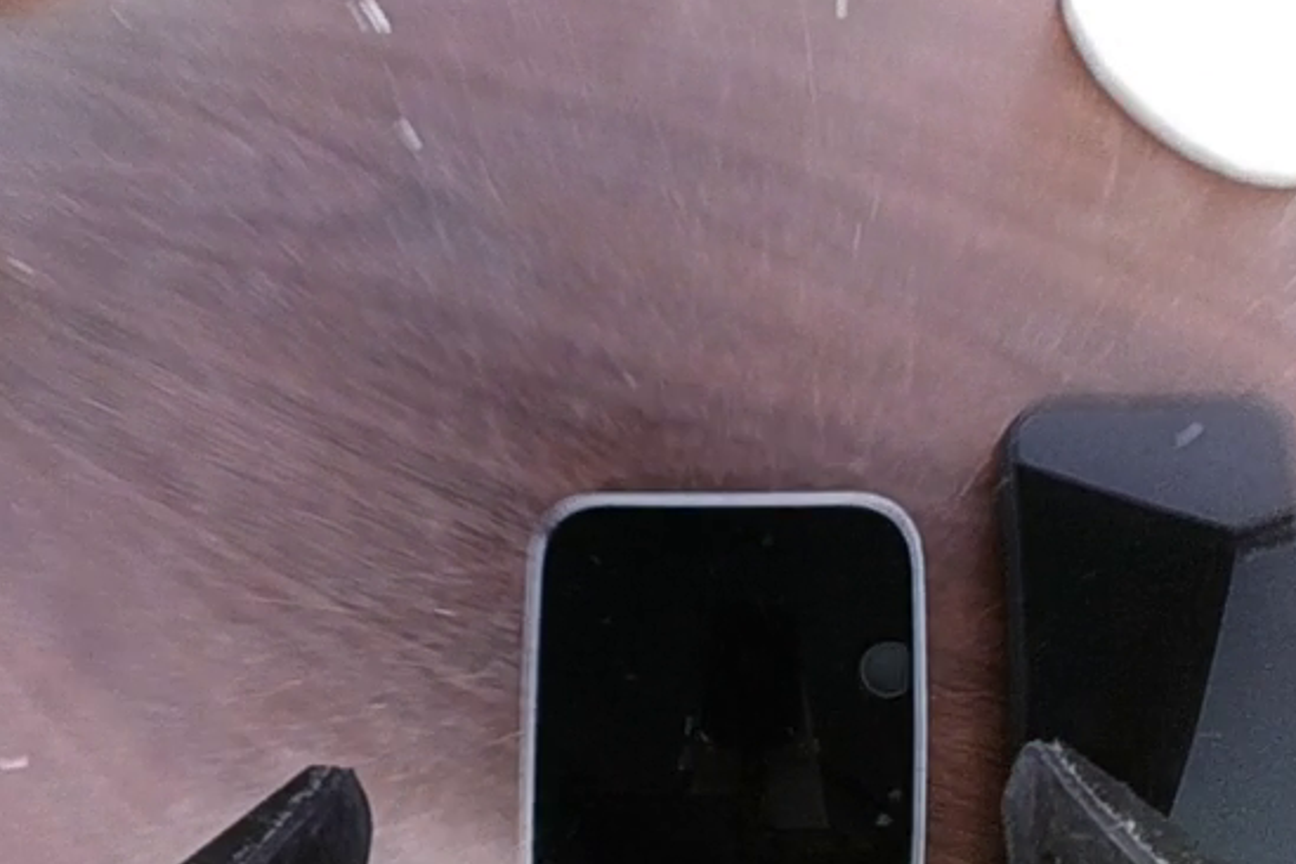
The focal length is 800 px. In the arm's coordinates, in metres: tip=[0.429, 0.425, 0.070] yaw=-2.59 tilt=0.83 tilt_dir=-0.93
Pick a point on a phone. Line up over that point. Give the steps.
Phone: at (725, 688)
Where the gripper would land: (708, 780)
Gap right in the image: about 0.002 m
Gap up in the image: about 0.017 m
Image right, in the arm's axes = (cos(yaw), sin(yaw)) = (cos(-2.59), sin(-2.59)) = (-0.852, -0.524)
Image up, in the arm's axes = (-sin(yaw), cos(yaw)) = (0.524, -0.852)
Move = gap right * image right + gap up * image up = 0.002 * (-0.852, -0.524) + 0.017 * (0.524, -0.852) = (0.007, -0.016) m
Target = tip + move = (0.429, 0.425) + (0.007, -0.016) = (0.436, 0.409) m
Distance to move = sqrt(0.007^2 + (-0.016)^2) = 0.017 m
Lined up before the move (within 0.02 m)? 0.017 < 0.02, so yes
